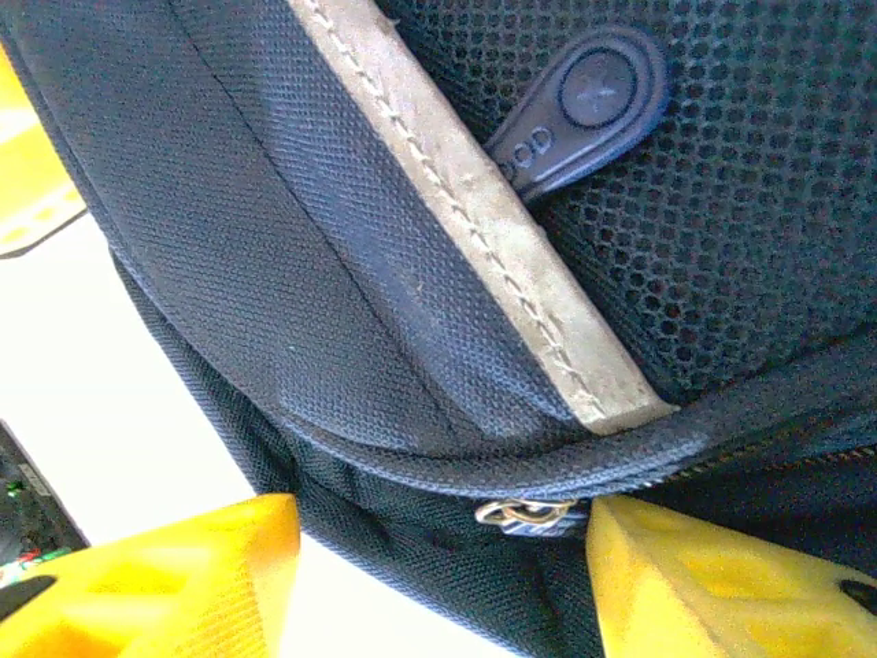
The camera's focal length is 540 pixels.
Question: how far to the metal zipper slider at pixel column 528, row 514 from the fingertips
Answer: About 16 mm.

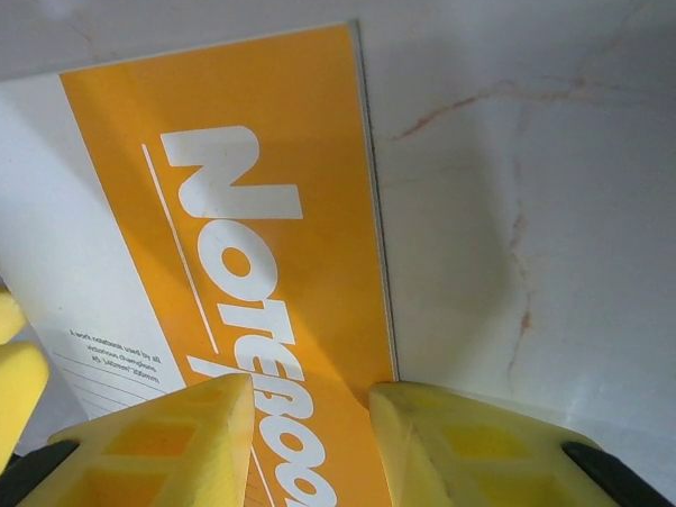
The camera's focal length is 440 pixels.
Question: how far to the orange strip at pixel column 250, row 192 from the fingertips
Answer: About 46 mm.

